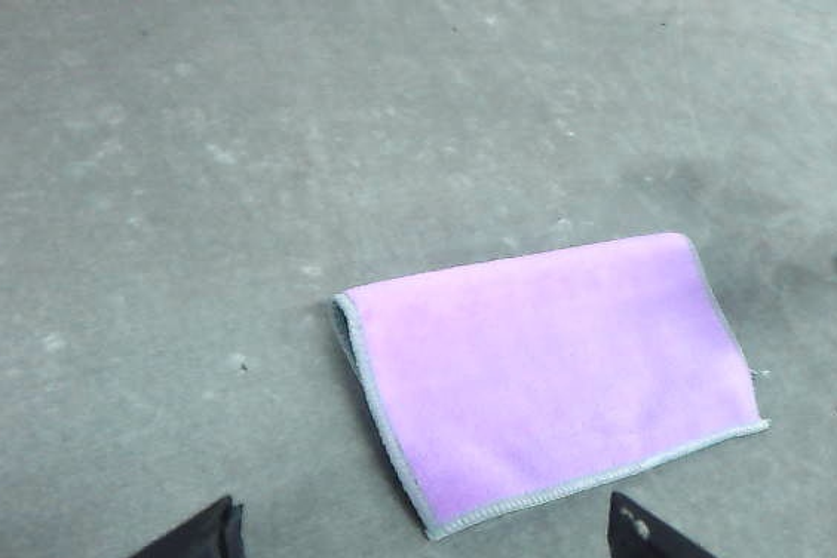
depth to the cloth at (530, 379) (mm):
353
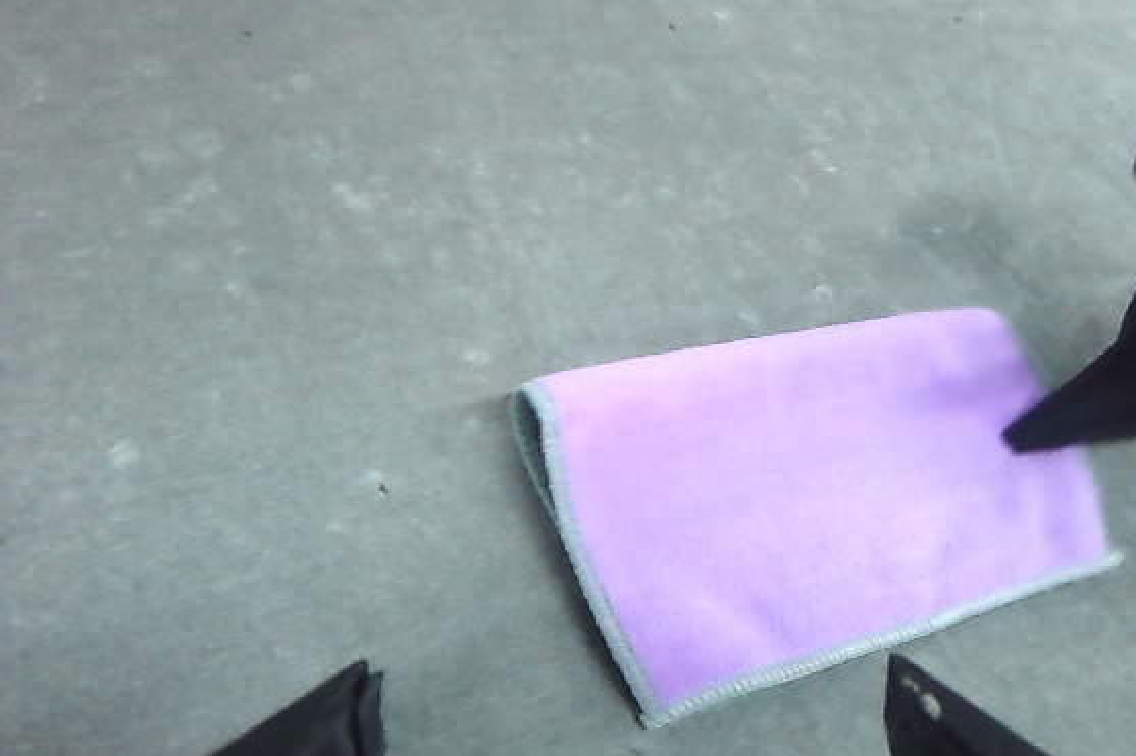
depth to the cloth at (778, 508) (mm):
352
